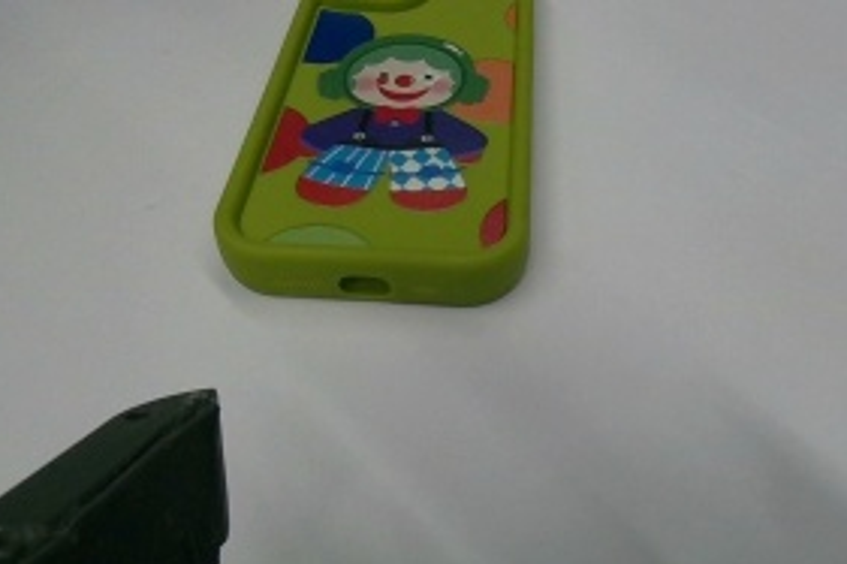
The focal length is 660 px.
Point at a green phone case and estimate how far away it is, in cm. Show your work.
Pixel: (375, 203)
Edges: (242, 152), (528, 152)
Size in pixels = 528 - 242 = 286 px
Actual size ~ 7.4 cm
Depth = focal length * actual size / size in pixels = 660 * 7.4 / 286 = 17.1 cm
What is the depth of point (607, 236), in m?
0.169
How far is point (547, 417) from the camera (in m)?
0.140
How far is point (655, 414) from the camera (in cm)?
14.0
